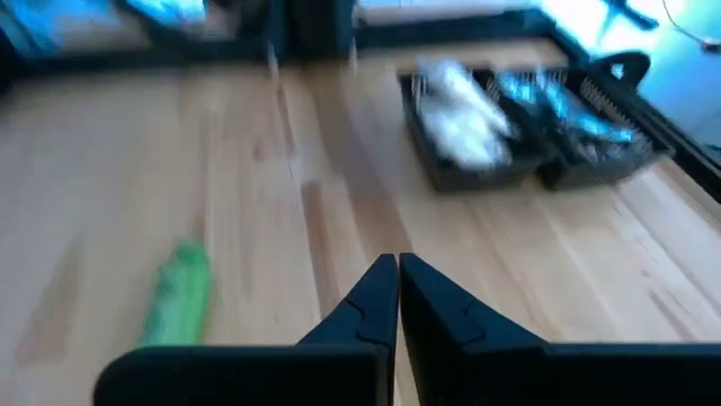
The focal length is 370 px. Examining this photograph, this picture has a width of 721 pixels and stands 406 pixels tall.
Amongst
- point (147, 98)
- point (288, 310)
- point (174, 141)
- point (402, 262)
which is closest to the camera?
point (402, 262)

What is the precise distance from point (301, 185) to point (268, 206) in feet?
0.13

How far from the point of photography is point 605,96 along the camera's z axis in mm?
397

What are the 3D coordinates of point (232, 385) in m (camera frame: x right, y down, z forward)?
(-0.013, 0.018, 0.035)

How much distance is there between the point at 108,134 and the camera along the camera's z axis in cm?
38.9

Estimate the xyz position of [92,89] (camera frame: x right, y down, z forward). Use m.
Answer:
(-0.333, -0.137, 0.437)

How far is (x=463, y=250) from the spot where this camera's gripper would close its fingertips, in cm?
22.2

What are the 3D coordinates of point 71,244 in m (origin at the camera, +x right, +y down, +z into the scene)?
(-0.251, 0.035, 0.305)

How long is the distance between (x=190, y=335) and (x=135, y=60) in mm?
383

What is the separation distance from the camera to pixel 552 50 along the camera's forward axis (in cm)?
54.0

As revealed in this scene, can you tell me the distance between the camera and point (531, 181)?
1.225 ft

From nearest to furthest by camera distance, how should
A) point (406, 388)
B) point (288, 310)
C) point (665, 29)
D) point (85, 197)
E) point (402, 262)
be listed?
point (402, 262)
point (406, 388)
point (288, 310)
point (85, 197)
point (665, 29)

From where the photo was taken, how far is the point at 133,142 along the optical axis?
38.3 cm

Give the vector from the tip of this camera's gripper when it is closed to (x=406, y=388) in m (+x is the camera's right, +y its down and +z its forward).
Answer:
(0.015, 0.108, 0.139)

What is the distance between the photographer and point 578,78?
422mm

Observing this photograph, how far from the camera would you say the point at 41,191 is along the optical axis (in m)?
0.34

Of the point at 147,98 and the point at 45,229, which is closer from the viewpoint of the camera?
the point at 45,229

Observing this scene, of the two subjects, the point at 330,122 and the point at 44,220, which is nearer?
the point at 44,220

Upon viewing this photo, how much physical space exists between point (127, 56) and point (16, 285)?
0.997 feet

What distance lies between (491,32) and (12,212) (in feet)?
1.98

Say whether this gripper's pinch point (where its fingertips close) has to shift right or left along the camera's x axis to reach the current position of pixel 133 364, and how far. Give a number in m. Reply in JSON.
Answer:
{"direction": "left", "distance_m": 0.033}

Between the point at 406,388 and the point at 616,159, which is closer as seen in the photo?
the point at 406,388

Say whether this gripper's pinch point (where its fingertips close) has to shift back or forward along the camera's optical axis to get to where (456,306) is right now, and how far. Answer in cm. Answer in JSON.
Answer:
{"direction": "back", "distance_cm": 3.9}

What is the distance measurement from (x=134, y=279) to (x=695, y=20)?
355.7 centimetres

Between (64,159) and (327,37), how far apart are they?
0.33m

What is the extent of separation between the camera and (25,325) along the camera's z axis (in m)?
0.26

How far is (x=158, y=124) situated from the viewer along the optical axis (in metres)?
0.40
